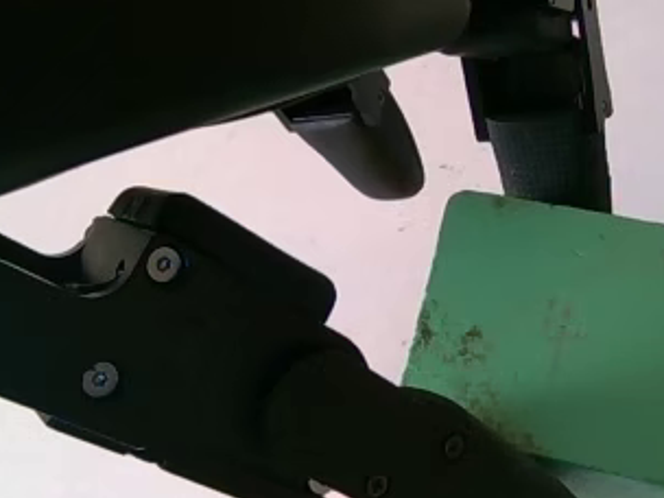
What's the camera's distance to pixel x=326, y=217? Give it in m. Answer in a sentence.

In this image, the depth of pixel x=326, y=217 is roughly 0.317 m.

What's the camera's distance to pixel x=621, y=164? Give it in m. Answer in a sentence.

In this image, the depth of pixel x=621, y=164 is roughly 0.318 m.

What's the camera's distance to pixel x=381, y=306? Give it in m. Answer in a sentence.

In this image, the depth of pixel x=381, y=306 is roughly 0.298 m.

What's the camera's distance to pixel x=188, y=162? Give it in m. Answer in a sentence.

In this image, the depth of pixel x=188, y=162 is roughly 0.325 m.

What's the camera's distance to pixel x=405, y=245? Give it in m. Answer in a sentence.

In this image, the depth of pixel x=405, y=245 is roughly 0.309 m.

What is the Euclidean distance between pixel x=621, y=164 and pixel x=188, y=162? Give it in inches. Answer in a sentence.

Between pixel x=621, y=164 and pixel x=188, y=162, the distance is 6.4 in.

